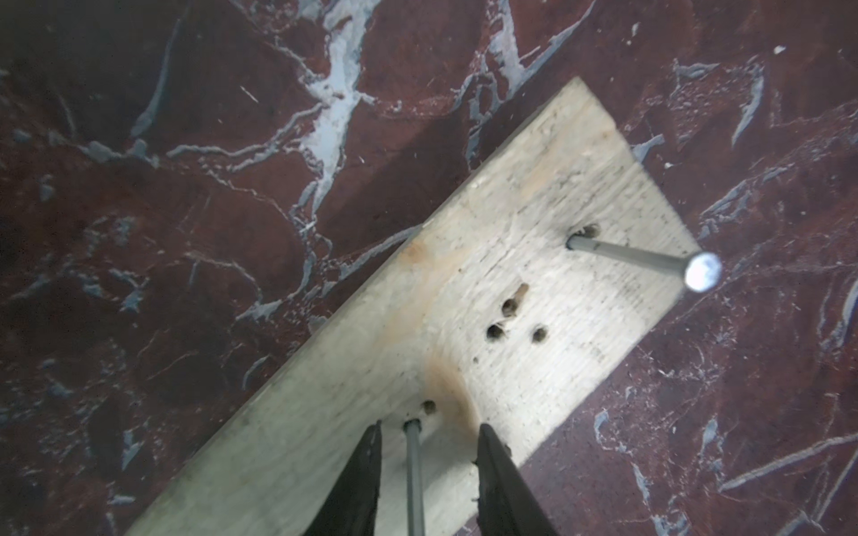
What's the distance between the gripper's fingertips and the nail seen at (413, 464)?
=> 8 millimetres
